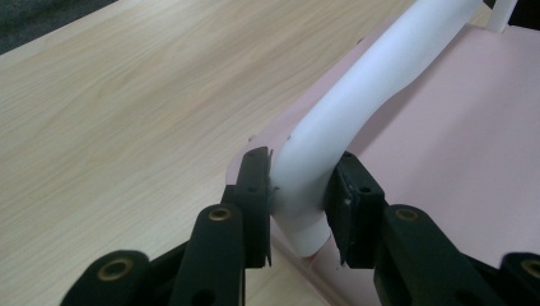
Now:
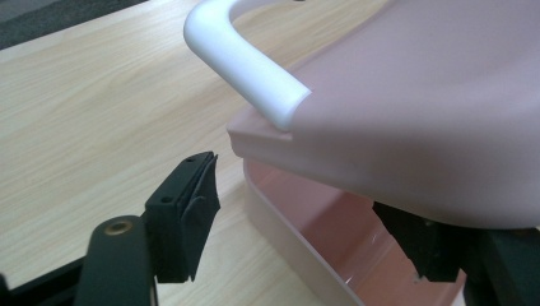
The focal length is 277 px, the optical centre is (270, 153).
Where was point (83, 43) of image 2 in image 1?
[66, 50]
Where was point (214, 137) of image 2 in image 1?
[207, 142]
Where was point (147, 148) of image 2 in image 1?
[143, 157]
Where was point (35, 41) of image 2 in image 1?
[16, 50]
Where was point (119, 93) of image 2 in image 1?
[109, 102]
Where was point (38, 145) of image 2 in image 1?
[38, 162]
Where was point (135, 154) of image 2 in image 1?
[132, 164]
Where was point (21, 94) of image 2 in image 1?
[12, 110]
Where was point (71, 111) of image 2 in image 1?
[65, 124]
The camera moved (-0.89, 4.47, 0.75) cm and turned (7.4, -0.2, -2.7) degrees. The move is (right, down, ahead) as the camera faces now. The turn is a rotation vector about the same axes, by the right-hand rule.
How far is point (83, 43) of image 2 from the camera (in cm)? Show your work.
Same point in image 1: (66, 50)
Lens distortion: small
Without the rotation = (66, 50) rotated by (-7.4, 0.2, 2.7) degrees = (80, 80)
Parallax in y = 80 - 43 = 37 px
Pixels from centre = 80 - 153 = -73 px
Depth = (focal length · move down - pixels from centre · move ahead) / parallax = (277 · 4.47 - (-73) · 0.75) / 37 = (1238.19 - (-54.75)) / 37 = 1292.94 / 37 = 34.9 cm
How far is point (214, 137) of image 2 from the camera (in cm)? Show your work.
Same point in image 1: (207, 142)
Lens distortion: small
Without the rotation = (207, 142) rotated by (-7.4, 0.2, 2.7) degrees = (208, 175)
Parallax in y = 175 - 137 = 38 px
Pixels from centre = 175 - 153 = 22 px
Depth = (focal length · move down - pixels from centre · move ahead) / parallax = (277 · 4.47 - 22 · 0.75) / 38 = (1238.19 - 16.5) / 38 = 1221.69 / 38 = 32.1 cm
